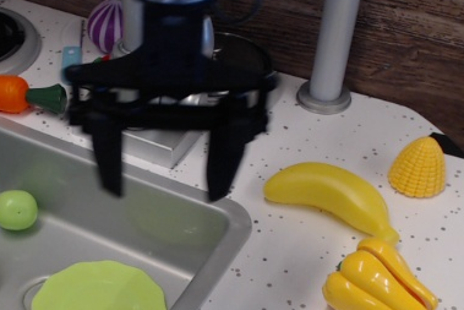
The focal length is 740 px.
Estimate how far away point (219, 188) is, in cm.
38.4
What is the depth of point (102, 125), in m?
0.356
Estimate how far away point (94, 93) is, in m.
0.358
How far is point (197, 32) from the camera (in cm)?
32.7
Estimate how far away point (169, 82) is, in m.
0.344
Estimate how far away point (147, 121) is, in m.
0.366
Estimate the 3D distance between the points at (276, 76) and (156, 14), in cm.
6.9
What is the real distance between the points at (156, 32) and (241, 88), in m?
0.051
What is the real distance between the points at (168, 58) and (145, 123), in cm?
4.0
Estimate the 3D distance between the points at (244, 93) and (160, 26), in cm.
6.0
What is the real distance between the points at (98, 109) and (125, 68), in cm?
2.4
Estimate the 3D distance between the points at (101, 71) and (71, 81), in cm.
1.5
